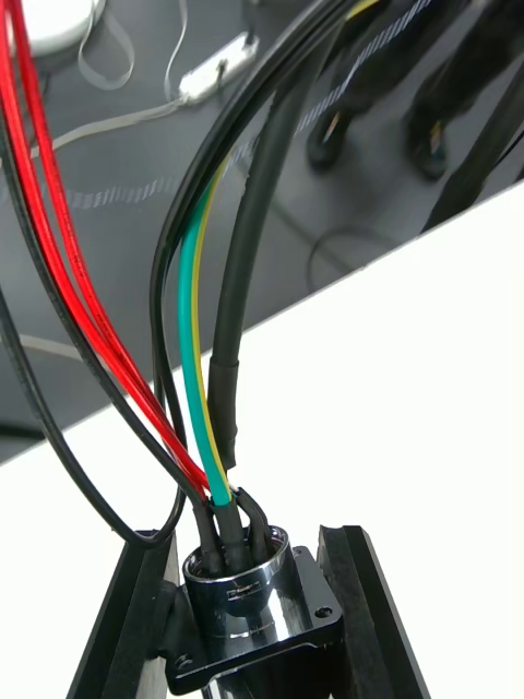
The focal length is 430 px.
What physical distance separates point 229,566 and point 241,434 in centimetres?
24.4

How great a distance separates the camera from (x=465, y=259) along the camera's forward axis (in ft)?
1.308

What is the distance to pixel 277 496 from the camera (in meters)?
0.321

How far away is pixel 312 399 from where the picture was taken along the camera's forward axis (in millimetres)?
346

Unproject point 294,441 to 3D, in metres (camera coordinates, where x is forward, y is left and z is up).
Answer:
(0.335, -0.028, -0.073)

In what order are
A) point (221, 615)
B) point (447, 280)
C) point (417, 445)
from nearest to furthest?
point (221, 615) → point (417, 445) → point (447, 280)

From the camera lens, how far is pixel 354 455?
1.099ft

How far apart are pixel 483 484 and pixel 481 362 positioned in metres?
0.102

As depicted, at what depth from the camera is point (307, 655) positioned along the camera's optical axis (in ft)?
0.269

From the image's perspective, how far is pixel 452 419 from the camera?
350mm

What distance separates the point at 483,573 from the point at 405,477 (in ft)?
0.285

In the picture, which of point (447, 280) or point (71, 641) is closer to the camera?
point (71, 641)

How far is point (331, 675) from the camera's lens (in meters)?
0.083

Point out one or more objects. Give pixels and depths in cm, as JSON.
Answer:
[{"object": "round metal socket", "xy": [254, 595], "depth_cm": 8.5}]

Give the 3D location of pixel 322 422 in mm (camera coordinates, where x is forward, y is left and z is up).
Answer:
(341, -51, -59)

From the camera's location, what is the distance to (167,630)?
84 mm

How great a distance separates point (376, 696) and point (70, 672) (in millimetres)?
299

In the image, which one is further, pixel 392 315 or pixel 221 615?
pixel 392 315
